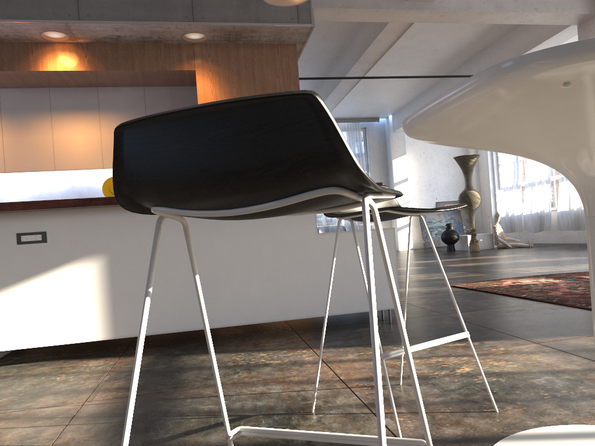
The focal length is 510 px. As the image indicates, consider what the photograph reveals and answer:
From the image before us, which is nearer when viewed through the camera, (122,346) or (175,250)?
(175,250)

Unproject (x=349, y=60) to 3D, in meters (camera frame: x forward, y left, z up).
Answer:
(8.97, -0.52, 3.03)

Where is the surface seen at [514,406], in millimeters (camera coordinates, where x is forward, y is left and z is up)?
(1803, -684, -603)

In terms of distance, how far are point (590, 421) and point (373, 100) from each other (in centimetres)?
1219

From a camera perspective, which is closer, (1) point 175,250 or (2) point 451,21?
(1) point 175,250

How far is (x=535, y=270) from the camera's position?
6.40m

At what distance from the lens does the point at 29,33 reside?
4.79m

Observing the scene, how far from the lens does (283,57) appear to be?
5.49 metres

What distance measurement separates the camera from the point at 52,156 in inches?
217

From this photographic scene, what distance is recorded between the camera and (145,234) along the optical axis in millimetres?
3170

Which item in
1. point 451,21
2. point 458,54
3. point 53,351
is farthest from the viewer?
point 458,54

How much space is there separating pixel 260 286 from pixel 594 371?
6.37 feet

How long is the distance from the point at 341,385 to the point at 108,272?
171 cm

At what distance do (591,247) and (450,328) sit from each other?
80.7 inches

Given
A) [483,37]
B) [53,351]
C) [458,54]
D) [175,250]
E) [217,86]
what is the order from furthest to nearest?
1. [458,54]
2. [483,37]
3. [217,86]
4. [53,351]
5. [175,250]

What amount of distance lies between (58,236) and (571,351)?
9.46 ft

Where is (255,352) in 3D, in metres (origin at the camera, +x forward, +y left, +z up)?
(2.95, 0.37, -0.68)

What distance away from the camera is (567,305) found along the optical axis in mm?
3743

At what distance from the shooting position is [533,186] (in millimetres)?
13051

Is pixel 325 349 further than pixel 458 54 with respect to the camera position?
No

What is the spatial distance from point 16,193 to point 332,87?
6.35 m

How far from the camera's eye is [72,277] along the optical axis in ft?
10.1

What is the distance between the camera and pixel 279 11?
5007mm
